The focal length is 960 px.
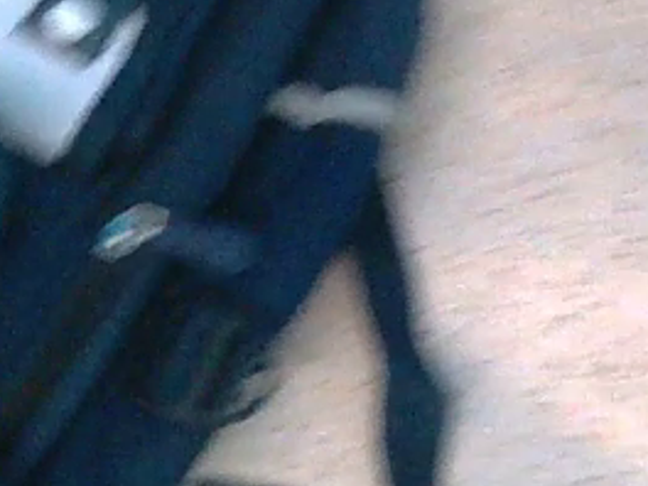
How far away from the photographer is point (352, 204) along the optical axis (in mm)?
302

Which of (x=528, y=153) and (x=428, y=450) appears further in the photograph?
(x=528, y=153)

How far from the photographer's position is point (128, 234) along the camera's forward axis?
0.927 feet

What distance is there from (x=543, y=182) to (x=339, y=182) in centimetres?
8.4

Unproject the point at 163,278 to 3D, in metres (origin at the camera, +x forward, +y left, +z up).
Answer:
(0.294, 0.047, -0.010)

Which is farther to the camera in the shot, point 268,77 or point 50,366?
point 268,77

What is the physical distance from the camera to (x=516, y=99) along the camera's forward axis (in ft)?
1.17

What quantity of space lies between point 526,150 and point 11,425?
0.638 ft

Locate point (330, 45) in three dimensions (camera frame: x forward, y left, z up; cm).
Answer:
(32.5, -0.2, 6.8)

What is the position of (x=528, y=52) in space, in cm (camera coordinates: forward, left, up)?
(36.5, -8.0, 7.4)

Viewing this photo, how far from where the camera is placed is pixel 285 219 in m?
0.30

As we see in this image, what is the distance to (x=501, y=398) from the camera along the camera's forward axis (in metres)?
0.31

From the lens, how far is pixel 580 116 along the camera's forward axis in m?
0.35

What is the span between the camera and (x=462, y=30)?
0.37 meters

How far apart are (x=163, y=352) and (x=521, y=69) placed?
174mm

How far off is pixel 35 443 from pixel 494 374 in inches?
5.56

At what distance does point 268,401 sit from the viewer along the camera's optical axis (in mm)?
321

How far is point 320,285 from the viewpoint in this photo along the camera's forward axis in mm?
335

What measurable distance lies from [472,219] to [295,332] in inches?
2.88

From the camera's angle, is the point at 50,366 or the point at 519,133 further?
the point at 519,133

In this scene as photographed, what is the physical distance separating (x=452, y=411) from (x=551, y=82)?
0.13 m
